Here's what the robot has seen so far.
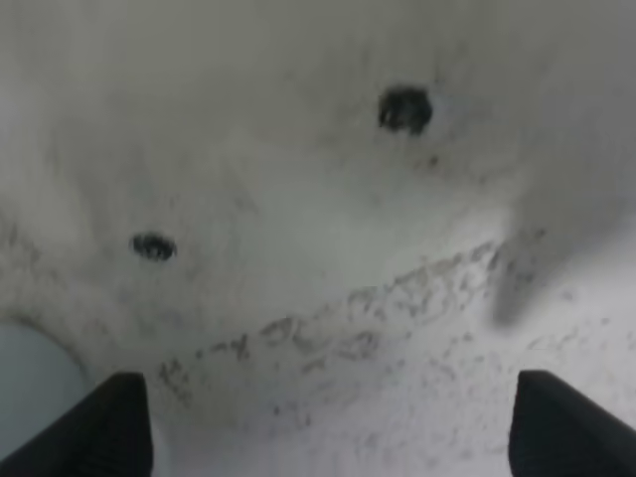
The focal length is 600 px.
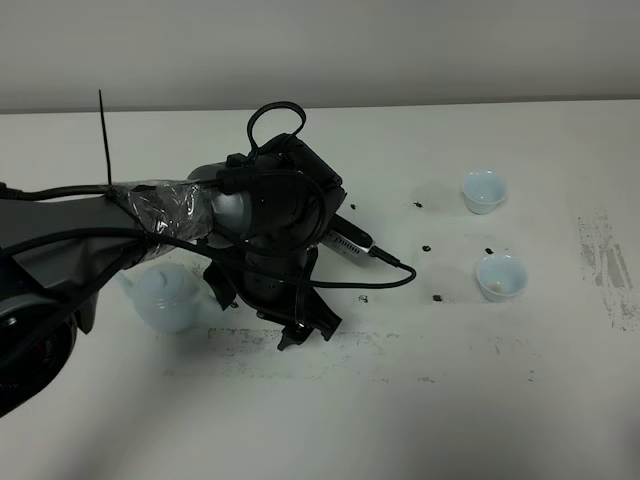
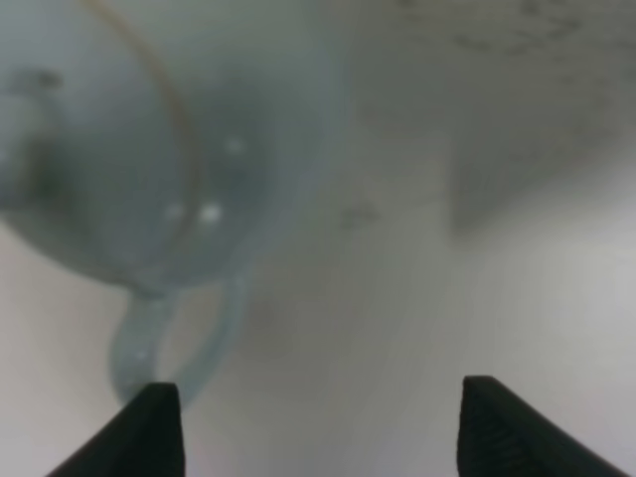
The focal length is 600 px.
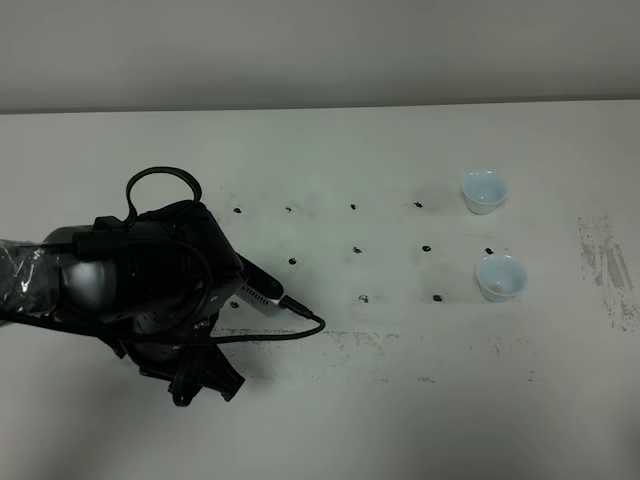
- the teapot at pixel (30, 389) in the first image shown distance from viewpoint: 6.7 inches
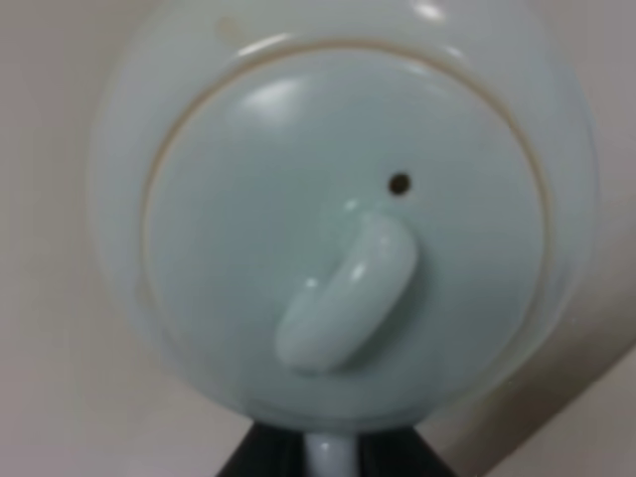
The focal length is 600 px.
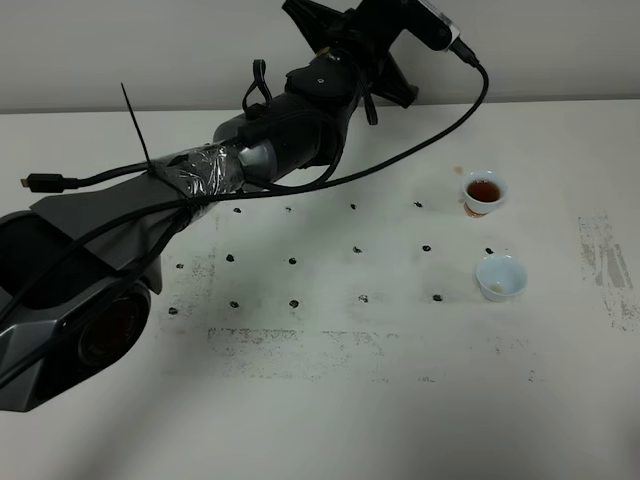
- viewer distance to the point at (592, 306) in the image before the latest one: 13.7 inches
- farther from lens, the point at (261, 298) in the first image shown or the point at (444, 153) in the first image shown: the point at (261, 298) in the first image shown
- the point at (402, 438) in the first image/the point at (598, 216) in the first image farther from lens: the point at (402, 438) in the first image
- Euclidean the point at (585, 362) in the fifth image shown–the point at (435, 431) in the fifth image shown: 3.7 inches
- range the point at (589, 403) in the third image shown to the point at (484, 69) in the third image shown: 3.9 inches
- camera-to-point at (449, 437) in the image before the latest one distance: 13.7 inches
